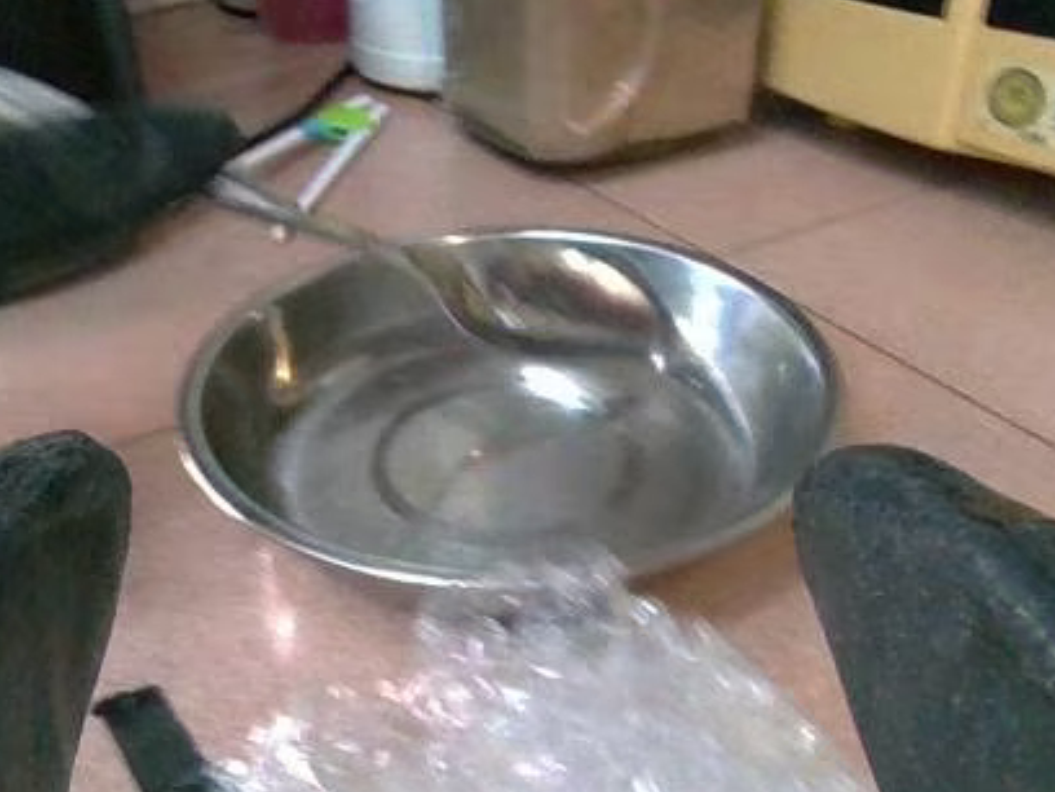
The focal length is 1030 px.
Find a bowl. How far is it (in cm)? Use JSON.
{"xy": [407, 451], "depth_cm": 28.7}
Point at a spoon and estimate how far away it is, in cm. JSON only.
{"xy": [539, 301], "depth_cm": 31.4}
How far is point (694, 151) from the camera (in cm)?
43.5
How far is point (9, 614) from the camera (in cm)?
7.0
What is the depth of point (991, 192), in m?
0.38
